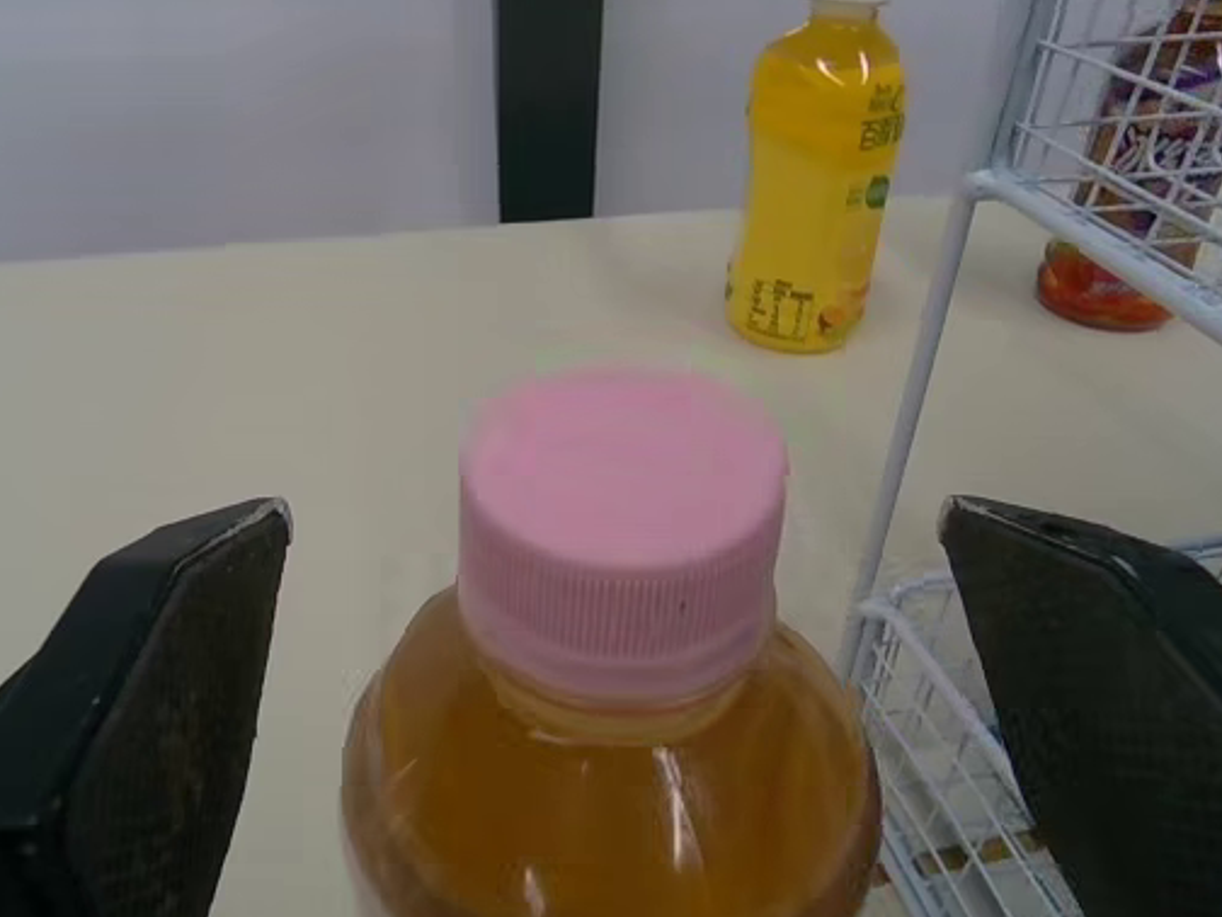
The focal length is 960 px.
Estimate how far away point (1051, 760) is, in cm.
8.2
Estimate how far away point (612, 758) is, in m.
0.08
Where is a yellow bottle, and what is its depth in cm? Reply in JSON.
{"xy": [813, 156], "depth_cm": 37.8}
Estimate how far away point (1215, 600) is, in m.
0.07
